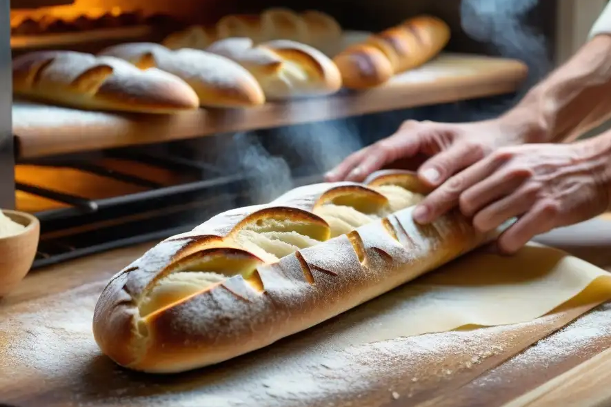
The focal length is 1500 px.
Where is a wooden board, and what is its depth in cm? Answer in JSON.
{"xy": [214, 121], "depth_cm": 184.2}
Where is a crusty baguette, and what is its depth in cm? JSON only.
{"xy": [271, 273], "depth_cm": 152.0}
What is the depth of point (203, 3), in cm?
227.5
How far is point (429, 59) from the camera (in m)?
2.255
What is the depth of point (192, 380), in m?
1.463
